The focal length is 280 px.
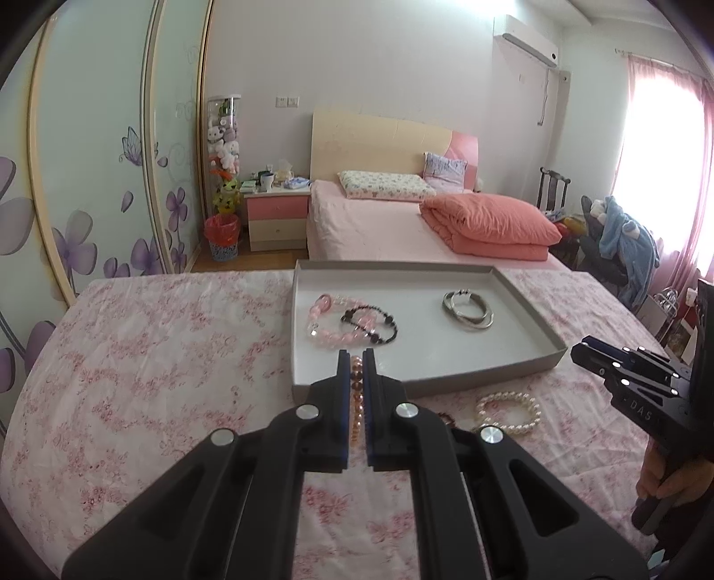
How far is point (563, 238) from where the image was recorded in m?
1.873

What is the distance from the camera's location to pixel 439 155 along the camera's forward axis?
203.4 cm

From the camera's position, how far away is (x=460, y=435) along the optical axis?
0.066 meters

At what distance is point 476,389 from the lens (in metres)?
0.261

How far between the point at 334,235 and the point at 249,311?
995 millimetres

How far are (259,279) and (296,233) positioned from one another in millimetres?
1645

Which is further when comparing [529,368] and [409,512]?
[529,368]

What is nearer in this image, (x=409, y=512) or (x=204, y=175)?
(x=409, y=512)

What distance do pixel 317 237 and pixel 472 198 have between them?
2.867ft

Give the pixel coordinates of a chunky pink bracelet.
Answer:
(328, 319)

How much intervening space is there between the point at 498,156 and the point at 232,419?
300.3 centimetres

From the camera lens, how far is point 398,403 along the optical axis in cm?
8.0

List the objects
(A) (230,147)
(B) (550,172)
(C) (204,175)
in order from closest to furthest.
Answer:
1. (A) (230,147)
2. (C) (204,175)
3. (B) (550,172)

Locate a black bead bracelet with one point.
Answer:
(371, 322)

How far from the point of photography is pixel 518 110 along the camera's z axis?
200.5cm

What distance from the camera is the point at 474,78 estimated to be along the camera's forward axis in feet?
5.834

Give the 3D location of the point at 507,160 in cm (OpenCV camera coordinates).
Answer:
(159.1, -137.0, 232.8)

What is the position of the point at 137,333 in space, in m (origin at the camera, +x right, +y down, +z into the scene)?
(-0.279, 0.054, 0.265)

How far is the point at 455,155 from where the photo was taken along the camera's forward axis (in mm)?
2121
